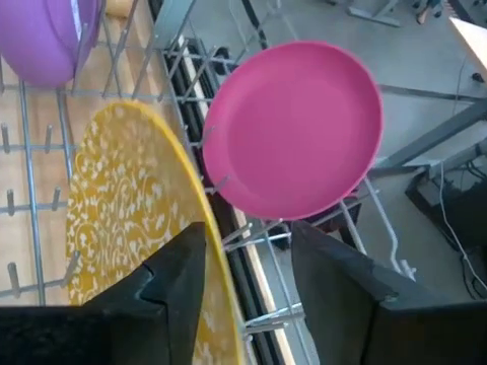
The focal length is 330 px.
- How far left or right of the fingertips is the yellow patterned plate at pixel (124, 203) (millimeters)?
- Estimate: 64 mm left.
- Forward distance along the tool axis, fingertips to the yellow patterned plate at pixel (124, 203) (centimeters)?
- About 6.1 cm along the axis.
